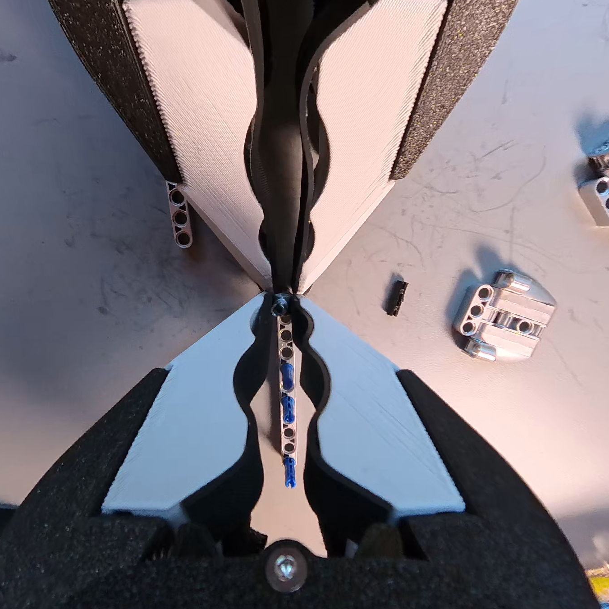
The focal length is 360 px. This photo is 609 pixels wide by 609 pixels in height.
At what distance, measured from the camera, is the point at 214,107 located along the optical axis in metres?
0.092

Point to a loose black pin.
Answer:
(396, 298)

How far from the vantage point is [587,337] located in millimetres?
179

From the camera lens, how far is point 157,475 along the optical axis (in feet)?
0.212

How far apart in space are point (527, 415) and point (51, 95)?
254 millimetres

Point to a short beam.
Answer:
(180,217)

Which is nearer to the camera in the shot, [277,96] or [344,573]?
[344,573]

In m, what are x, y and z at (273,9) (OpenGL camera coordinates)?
(-0.013, 0.108, -0.145)

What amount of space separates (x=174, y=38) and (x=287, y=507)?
0.195m

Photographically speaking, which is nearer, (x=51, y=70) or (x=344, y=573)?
(x=344, y=573)

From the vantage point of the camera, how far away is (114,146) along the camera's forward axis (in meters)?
0.149

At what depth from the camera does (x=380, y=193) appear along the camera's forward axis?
4.48 inches

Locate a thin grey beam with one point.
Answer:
(289, 440)

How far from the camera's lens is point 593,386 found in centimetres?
18.4

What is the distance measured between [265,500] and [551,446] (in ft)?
0.496

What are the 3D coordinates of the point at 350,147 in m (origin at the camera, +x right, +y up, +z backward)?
(0.011, 0.041, -0.102)

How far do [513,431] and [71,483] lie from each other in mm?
196

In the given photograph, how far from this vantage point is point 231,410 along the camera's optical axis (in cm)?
8.1

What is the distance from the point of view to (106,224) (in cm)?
15.3
